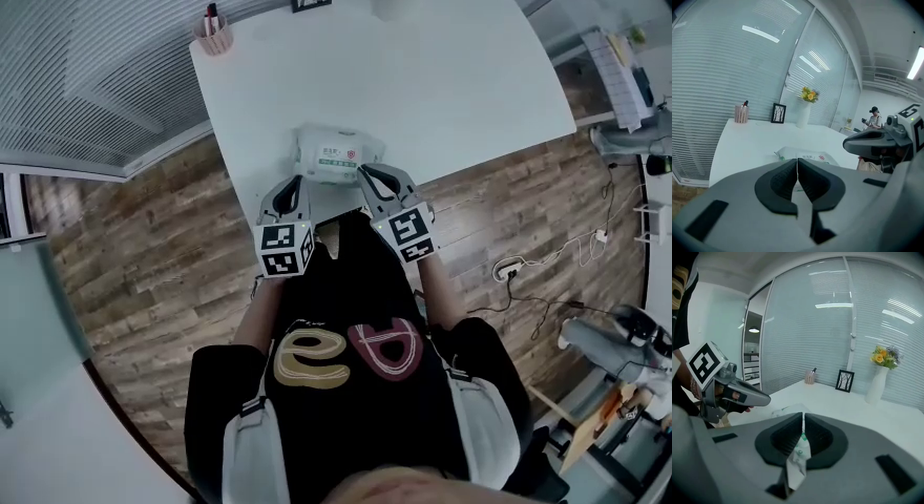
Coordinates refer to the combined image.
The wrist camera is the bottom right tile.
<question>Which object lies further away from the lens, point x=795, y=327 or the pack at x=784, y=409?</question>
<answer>It would be point x=795, y=327.</answer>
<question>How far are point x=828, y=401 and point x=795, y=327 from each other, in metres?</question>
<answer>Around 0.715 m.</answer>
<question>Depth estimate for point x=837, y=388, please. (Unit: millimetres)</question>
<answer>It's about 505 mm away.</answer>
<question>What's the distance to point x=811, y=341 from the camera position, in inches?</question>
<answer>It's 23.5 in away.</answer>
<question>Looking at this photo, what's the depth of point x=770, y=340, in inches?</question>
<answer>That's 33.6 in.</answer>
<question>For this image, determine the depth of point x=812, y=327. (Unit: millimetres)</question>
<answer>About 561 mm.</answer>
